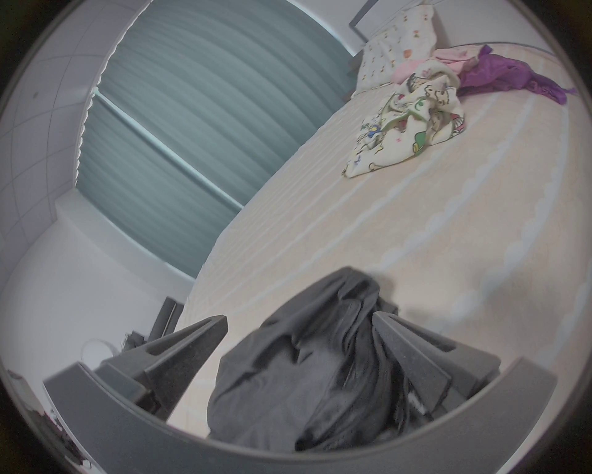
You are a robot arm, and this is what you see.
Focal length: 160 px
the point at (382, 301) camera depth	0.122 meters
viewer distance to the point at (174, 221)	1.646 meters
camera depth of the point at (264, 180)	1.496 meters
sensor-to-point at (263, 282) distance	0.312 meters
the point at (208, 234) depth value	1.803 meters
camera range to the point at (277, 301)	0.244 meters
